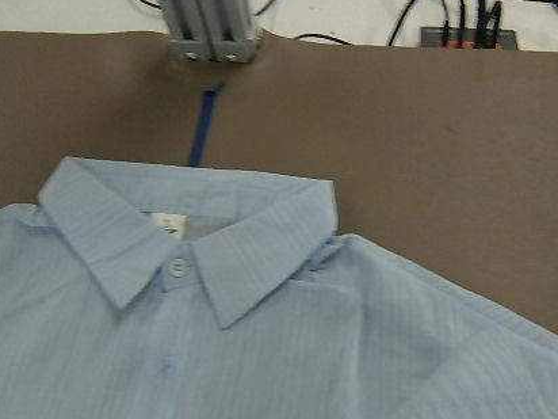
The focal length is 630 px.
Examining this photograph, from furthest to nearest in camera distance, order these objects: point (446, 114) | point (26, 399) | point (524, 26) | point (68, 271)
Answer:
1. point (524, 26)
2. point (446, 114)
3. point (68, 271)
4. point (26, 399)

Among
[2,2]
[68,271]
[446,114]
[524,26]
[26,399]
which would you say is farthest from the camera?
[2,2]

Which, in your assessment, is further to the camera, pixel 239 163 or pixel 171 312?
pixel 239 163

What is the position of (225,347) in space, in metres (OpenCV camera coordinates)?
(-0.034, 0.087, 0.394)

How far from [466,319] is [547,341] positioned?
0.049 m

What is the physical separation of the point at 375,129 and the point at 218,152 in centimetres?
11.8

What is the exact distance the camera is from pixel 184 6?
46.1cm

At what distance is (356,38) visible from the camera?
2.132 ft

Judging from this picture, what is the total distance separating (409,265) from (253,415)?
0.137 m

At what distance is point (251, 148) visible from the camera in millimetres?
469

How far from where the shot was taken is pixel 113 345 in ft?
1.323

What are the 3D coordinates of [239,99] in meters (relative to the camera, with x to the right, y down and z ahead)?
(-0.031, -0.086, 0.492)

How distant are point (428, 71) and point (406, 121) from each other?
5.1 centimetres

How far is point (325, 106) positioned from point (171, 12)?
0.438ft

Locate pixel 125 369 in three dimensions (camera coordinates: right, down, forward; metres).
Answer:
(-0.096, 0.100, 0.393)

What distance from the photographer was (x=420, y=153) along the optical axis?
44.9 cm

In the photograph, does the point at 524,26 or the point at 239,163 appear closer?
the point at 239,163

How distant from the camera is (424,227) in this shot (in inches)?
16.54

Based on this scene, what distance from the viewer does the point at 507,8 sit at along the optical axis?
643mm

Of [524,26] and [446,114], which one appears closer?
[446,114]

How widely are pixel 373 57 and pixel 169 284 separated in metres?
0.238

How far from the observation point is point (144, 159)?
475mm

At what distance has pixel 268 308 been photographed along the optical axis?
1.329ft
